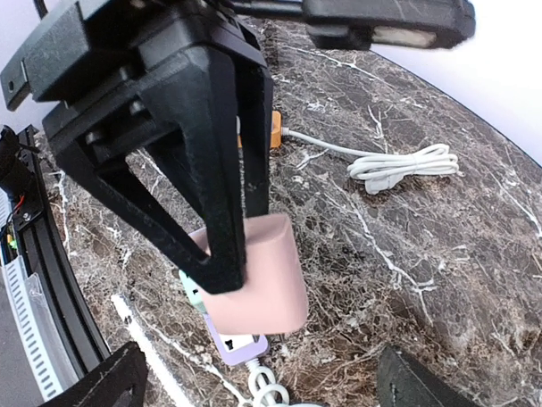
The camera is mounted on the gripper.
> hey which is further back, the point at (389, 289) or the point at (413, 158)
the point at (413, 158)
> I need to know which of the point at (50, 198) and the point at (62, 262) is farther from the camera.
the point at (50, 198)
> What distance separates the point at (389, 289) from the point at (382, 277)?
1.7 cm
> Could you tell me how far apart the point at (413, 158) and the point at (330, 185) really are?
12.4 cm
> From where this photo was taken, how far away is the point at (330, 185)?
41.1 cm
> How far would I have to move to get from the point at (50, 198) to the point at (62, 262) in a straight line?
13.7 cm
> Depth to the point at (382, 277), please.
33.8 cm
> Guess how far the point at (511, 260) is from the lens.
33.2 cm
